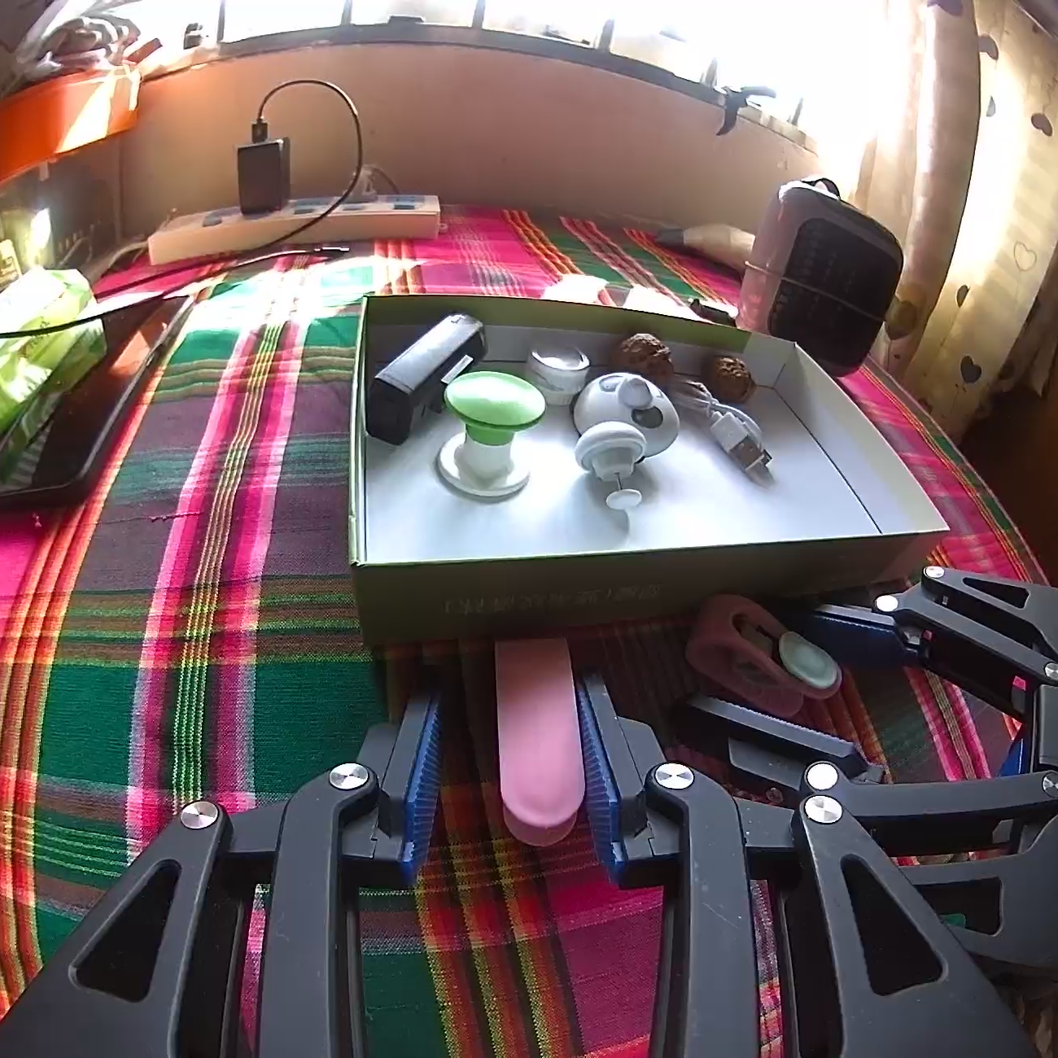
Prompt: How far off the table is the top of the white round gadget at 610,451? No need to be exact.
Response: 3 cm

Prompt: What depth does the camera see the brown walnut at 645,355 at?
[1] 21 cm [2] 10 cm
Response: [1] 21 cm

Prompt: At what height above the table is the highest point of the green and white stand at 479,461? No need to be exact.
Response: 3 cm

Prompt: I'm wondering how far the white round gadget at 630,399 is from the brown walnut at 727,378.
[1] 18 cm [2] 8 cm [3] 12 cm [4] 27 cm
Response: [2] 8 cm

